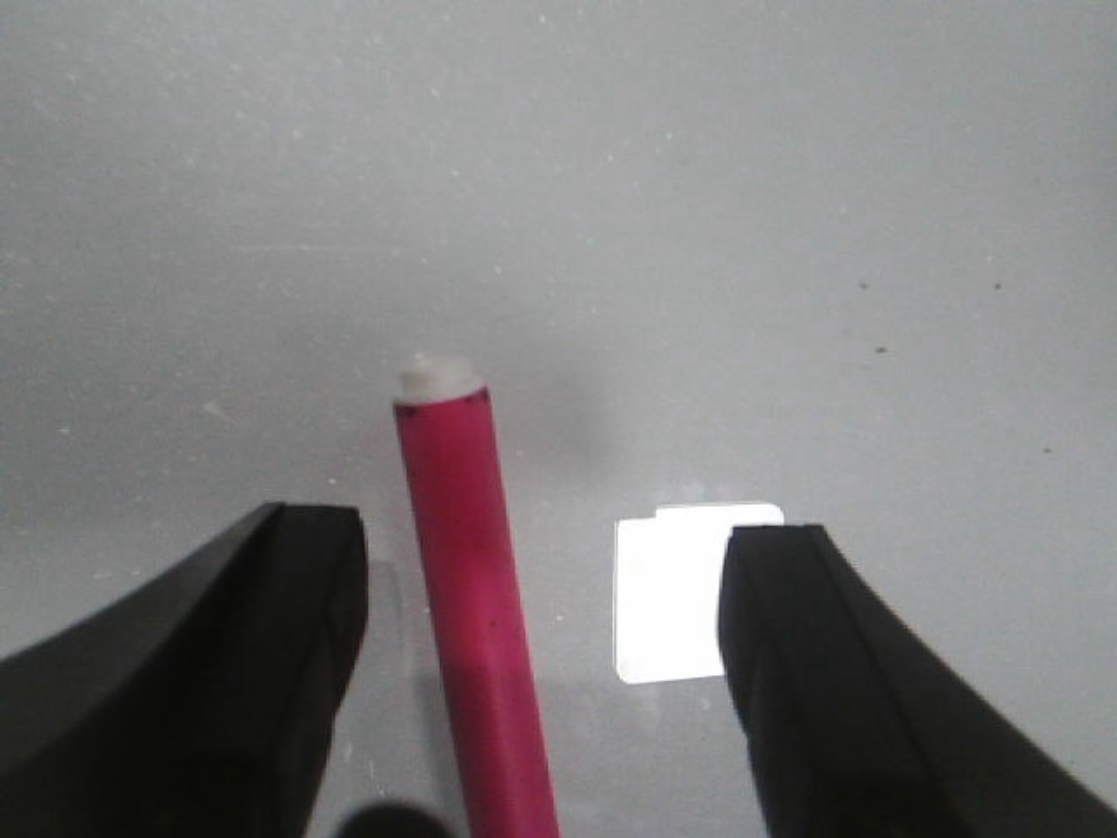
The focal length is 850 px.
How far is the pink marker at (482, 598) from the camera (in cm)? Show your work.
Physical size ≈ 1.4 cm
Edges: (431, 607), (517, 593)
Apparent size = √((517 − 431)² + (607 − 593)²) = 87 px
Distance from the camera = focal length × physical size ÷ apparent size = 850 × 1.4 ÷ 87 = 13.7 cm
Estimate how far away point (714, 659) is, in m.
0.16
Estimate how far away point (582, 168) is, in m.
0.15
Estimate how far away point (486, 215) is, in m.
0.15
